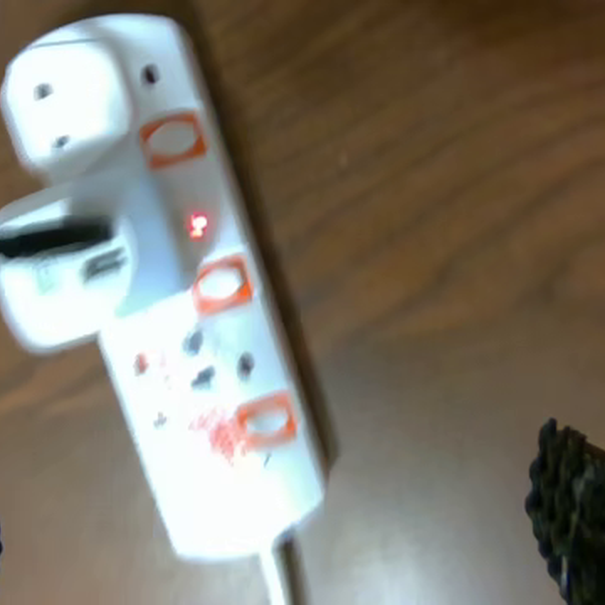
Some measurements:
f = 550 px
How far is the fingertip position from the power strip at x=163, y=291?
Roughly 9.2 centimetres.
